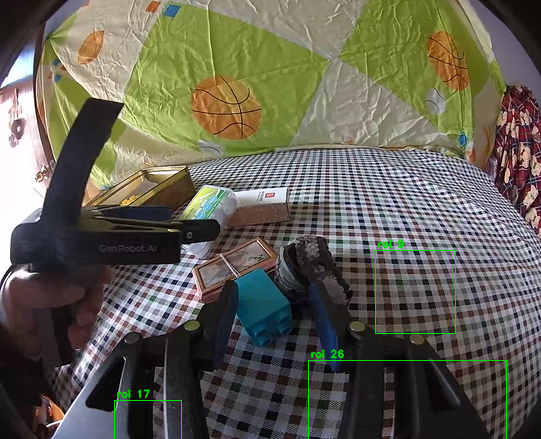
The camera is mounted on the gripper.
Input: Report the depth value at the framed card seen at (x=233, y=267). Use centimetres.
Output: 16.7
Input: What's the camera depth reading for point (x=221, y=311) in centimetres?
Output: 8.9
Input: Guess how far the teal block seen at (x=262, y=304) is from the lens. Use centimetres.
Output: 11.9
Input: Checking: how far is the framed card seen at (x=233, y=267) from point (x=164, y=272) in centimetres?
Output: 9.0
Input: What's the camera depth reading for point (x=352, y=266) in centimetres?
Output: 17.1
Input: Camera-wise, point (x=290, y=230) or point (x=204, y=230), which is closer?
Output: point (x=204, y=230)
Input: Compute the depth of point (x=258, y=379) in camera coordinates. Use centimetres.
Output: 10.7
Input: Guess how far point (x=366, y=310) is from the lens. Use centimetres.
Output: 13.4
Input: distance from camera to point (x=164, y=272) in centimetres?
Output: 19.8
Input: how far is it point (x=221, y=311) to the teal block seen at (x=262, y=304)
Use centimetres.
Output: 3.6
